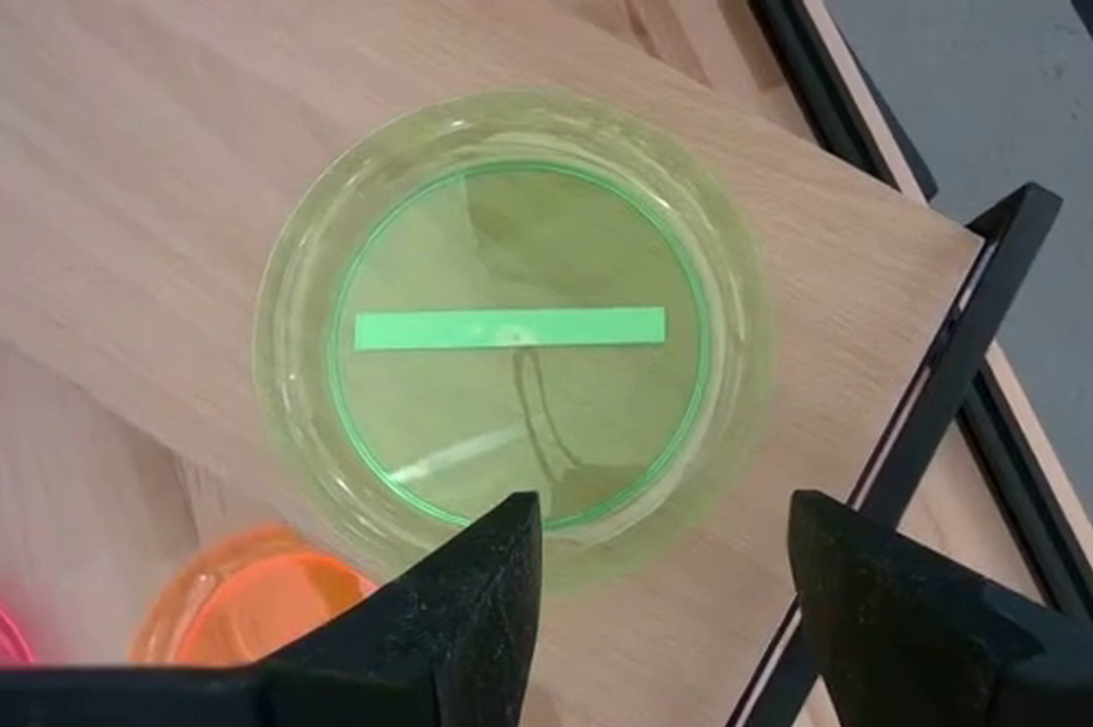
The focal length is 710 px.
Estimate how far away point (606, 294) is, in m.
0.239
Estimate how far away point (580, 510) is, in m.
0.226
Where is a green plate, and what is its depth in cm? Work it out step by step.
Position in the image: (512, 329)
Opposite edges: (255, 338), (769, 338)
Size in the image = 769 − 255 = 514 px
Actual size ≈ 16.9 cm
Depth = focal length × actual size / size in the image = 710 × 16.9 / 514 = 23.3 cm
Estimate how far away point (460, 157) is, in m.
0.241
